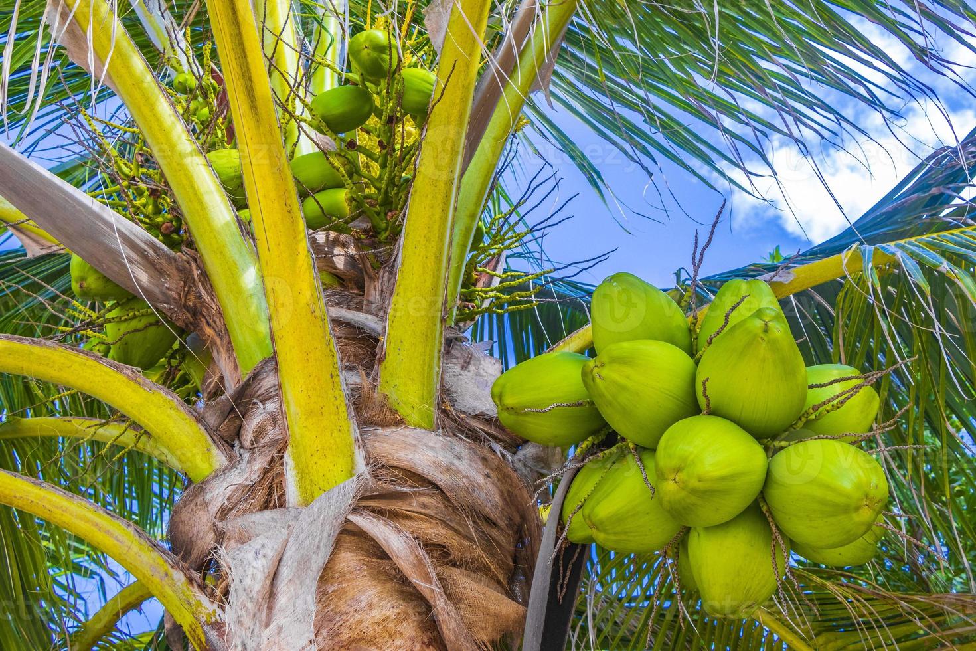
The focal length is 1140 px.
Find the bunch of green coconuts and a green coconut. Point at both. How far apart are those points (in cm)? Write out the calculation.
Bunch of green coconuts: at (706, 440), depth ≈ 195.9 cm
Green coconut: at (755, 374), depth ≈ 199.8 cm
Offset in the image plane ≈ 14.5 cm
Depth offset = 199.8 − 195.9 = 3.9 cm
Straight-line distance = √(offset in the image plane² + depth offset²) = √(14.5² + 3.9²) = 15.0 cm
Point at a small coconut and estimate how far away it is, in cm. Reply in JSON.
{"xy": [824, 492], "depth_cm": 195.4}
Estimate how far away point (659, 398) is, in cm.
208.5
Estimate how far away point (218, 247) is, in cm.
274.7
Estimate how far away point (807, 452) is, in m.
2.011
